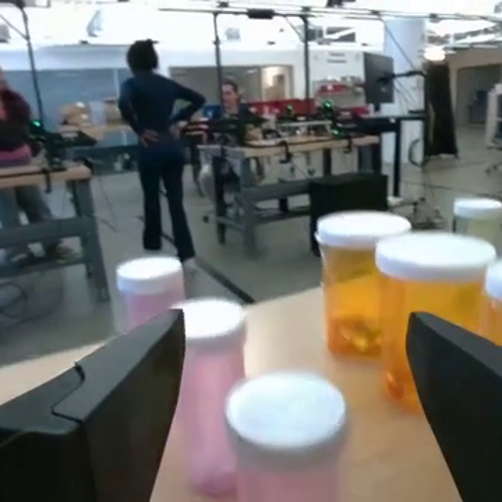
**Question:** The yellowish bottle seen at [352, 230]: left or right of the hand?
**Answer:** right

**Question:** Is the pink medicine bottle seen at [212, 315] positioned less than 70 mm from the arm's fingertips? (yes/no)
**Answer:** yes

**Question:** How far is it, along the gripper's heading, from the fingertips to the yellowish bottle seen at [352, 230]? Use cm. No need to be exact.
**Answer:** 11 cm

